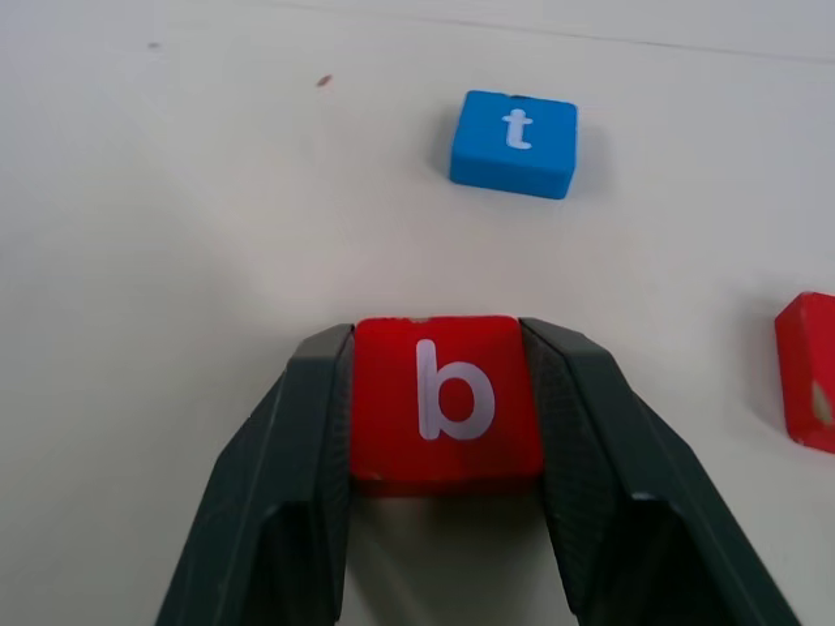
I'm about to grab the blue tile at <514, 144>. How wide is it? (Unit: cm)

About 3.1 cm.

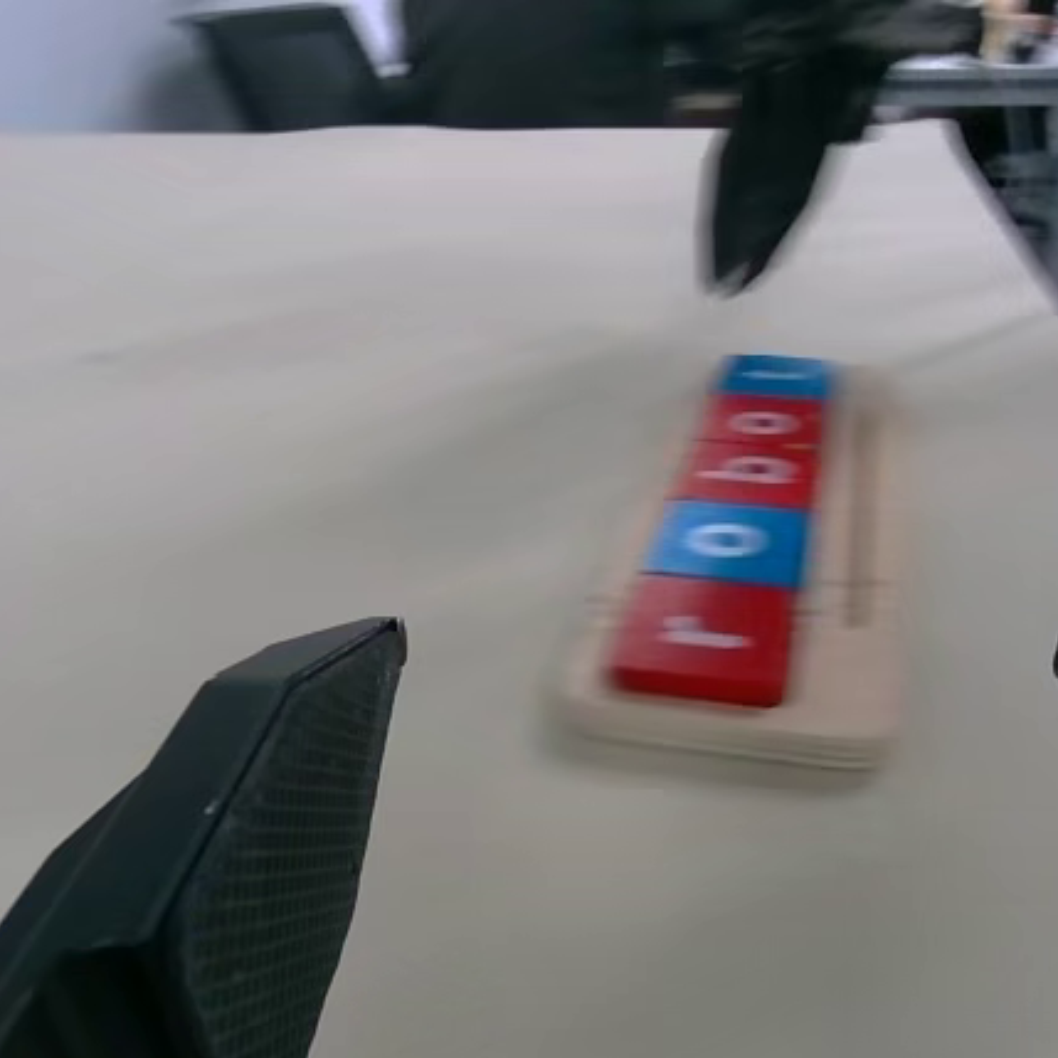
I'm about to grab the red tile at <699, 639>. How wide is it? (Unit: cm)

About 3.2 cm.

